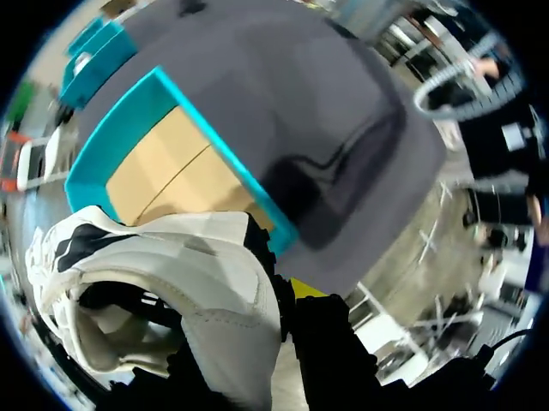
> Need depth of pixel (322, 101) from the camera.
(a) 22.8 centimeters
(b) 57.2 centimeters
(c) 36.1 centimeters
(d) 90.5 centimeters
(c)
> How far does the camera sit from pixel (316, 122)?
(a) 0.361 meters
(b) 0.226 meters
(a)
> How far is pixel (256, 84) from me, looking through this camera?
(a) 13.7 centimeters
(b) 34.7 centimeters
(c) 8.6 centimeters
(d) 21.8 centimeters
(b)
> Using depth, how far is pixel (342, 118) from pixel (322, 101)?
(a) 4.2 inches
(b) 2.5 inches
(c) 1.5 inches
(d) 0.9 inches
(b)
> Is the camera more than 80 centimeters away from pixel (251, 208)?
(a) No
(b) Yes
(a)
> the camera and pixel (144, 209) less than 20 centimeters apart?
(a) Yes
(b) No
(b)
